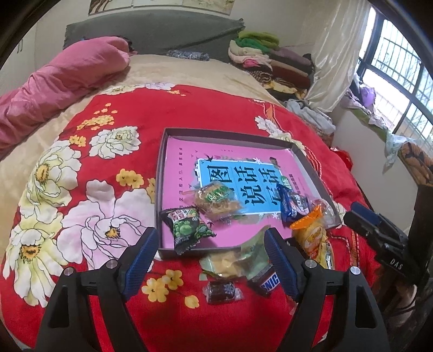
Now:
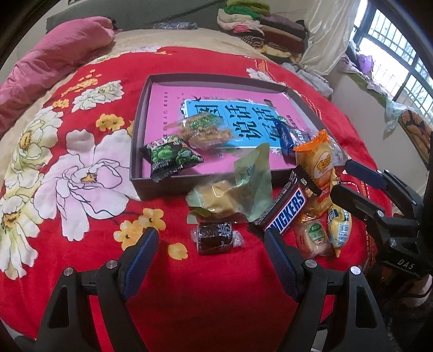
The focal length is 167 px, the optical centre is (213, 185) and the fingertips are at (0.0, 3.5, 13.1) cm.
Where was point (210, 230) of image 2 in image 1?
[218, 289]
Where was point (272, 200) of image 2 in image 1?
[268, 263]
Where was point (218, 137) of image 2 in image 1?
[228, 209]
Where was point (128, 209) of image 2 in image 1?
[153, 269]
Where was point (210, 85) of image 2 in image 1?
[221, 142]
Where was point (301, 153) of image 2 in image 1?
[296, 230]
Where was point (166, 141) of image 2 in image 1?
[185, 215]
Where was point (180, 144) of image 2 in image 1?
[197, 220]
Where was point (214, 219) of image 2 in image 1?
[222, 280]
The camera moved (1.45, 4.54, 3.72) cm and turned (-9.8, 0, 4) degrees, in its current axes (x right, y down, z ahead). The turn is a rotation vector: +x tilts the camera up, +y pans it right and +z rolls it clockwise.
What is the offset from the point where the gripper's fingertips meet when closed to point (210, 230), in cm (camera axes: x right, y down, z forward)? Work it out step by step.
Match in image 1: (218, 289)
Lens distortion: too large to triangulate
Depth ~ 13.2 cm
Right of the camera = (x - centre x) * depth / focal length = (210 - 213) * 13.2 / 167 = -0.2 cm
Down from the camera = (y - centre y) * depth / focal length = (230 - 185) * 13.2 / 167 = 3.6 cm
From the fingertips = (right, down, depth) - fingertips = (-0.2, 3.6, 13.2) - (0.0, 3.5, 13.1) = (-0.2, 0.1, 0.1) cm
Would closing now pinch that exact spot? yes
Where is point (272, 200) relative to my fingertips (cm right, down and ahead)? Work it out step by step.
Match in image 1: (268, 263)
Lens distortion: too large to triangulate
Depth ~ 16.7 cm
Right of the camera ~ 6.2 cm
Down from the camera ~ 1.5 cm
From the fingertips = (right, down, depth) - fingertips = (6.2, 1.5, 16.7) - (0.0, 3.5, 13.1) = (6.2, -2.0, 3.6) cm
Would closing now pinch that exact spot? no
